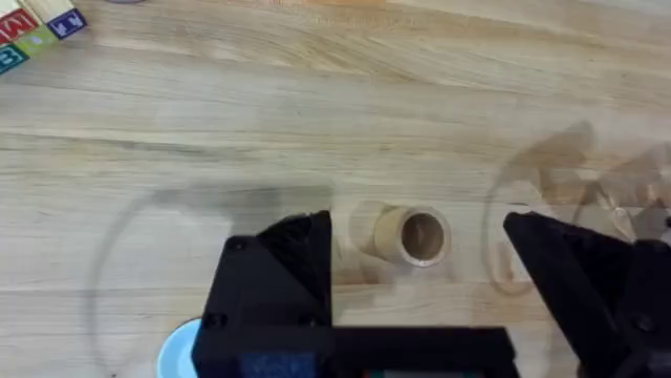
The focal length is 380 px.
1. I'm about to grab the brown cylindrical cup. How wide is it? (in m) A rough figure will do. Answer in JSON.
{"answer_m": 0.05}
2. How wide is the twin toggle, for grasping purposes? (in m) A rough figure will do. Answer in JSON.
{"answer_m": null}
